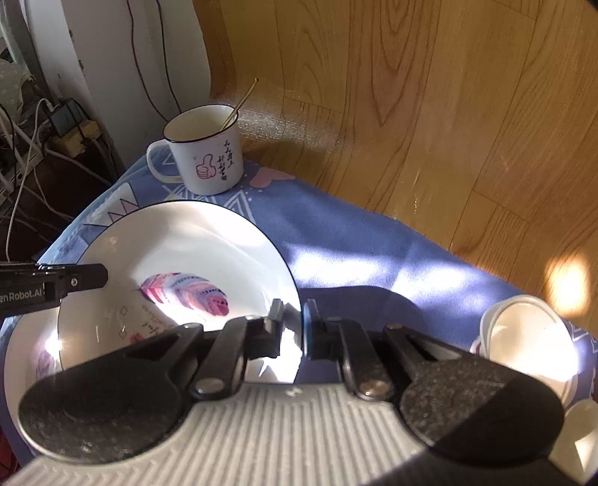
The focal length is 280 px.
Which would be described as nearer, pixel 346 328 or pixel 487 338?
pixel 346 328

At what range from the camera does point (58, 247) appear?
0.285 metres

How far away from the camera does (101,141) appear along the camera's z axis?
0.414 metres

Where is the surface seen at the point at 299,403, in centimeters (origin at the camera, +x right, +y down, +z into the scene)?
(0.1, 3.4, 5.2)

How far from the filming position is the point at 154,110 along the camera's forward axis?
47.4cm

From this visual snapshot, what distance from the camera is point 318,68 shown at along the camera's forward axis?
294mm

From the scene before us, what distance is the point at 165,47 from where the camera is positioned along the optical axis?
0.375 metres

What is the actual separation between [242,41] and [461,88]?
28.8 centimetres

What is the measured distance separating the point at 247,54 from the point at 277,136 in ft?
0.439

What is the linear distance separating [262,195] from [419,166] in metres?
0.198

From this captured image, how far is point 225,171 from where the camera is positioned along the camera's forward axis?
1.066ft

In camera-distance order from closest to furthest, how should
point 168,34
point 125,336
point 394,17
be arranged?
1. point 125,336
2. point 394,17
3. point 168,34

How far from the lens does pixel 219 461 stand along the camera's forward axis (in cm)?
3.5

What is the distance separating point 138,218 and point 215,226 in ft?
0.192

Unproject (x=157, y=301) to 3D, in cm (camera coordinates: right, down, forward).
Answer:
(-9.7, 4.3, 17.8)

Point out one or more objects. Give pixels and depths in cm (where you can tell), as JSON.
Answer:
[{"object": "plate", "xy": [187, 246], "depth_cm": 18.4}, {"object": "small white bowl", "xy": [531, 337]}]

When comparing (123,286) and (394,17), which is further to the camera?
(394,17)

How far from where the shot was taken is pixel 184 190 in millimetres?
353
